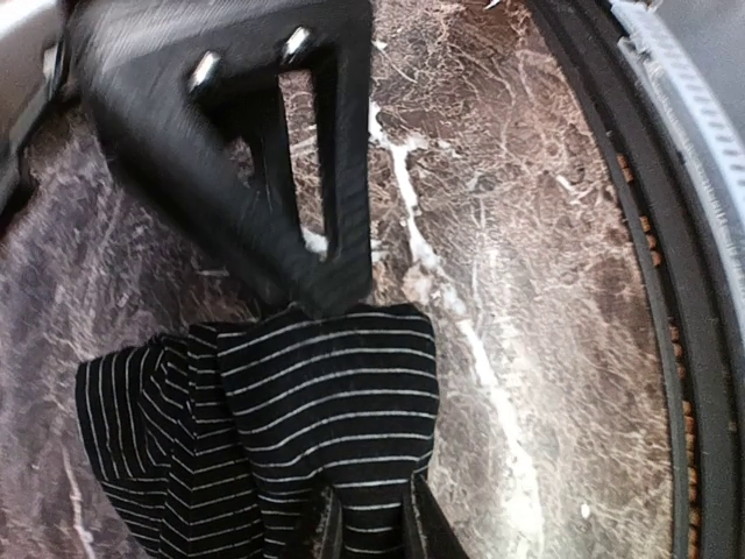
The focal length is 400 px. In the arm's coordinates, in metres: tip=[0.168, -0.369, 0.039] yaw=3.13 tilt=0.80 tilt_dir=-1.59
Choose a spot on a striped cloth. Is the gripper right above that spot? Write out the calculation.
Striped cloth: pixel (213, 427)
Going straight down, the gripper lands at: (371, 480)
Error right in the image ≈ -0.046 m
Error up in the image ≈ 0.016 m
Image right, in the arm's axes = (cos(yaw), sin(yaw)) = (cos(3.13), sin(3.13)) = (-1.000, 0.012)
Image up, in the arm's axes = (-sin(yaw), cos(yaw)) = (-0.012, -1.000)
Move = error right × image right + error up × image up = -0.046 × (-1.000, 0.012) + 0.016 × (-0.012, -1.000) = (0.046, -0.017) m
New position = tip + move = (0.168, -0.369) + (0.046, -0.017) = (0.214, -0.386) m
Distance to move = √(0.046² + (-0.017)²) = 0.049 m
Lined up (within 0.02 m)? 0.049 ≥ 0.02, so no
